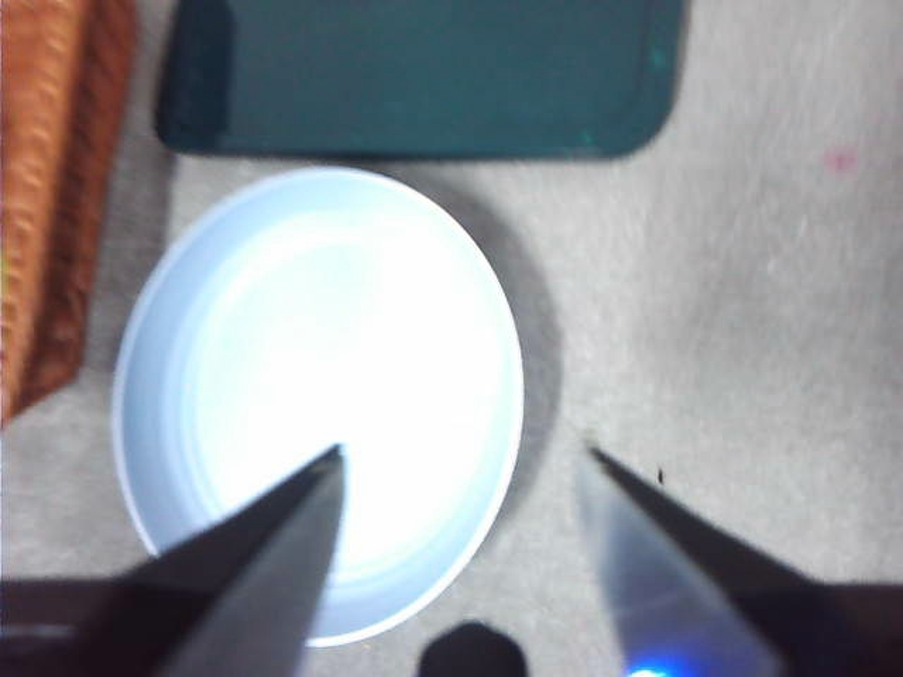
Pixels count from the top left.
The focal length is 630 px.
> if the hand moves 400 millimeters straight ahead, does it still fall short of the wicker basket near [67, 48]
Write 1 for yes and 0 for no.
0
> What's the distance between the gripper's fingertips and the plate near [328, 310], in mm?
Close to 194 millimeters.
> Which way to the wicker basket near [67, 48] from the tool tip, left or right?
Left.
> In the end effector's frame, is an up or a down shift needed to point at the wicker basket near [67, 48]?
It's up in the gripper's frame.
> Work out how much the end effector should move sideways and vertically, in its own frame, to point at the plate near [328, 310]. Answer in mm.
Shift 64 millimeters to the left and 25 millimeters down.
